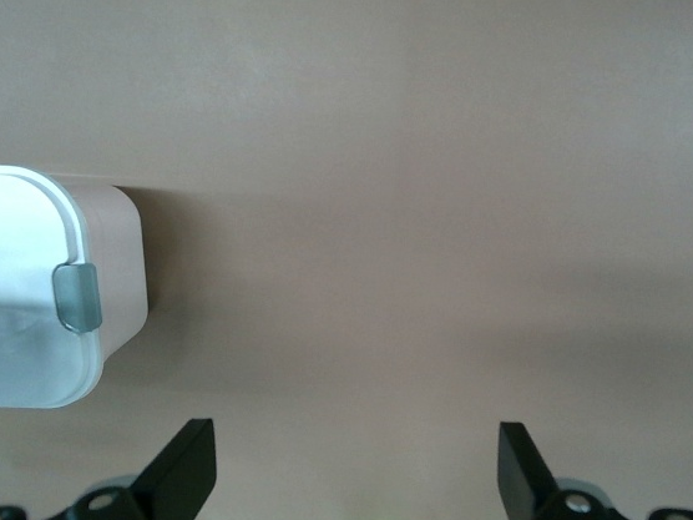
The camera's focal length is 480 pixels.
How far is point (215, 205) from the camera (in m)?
0.575
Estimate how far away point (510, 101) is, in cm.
52.6
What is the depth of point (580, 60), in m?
0.512
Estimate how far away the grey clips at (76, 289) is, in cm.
45.9
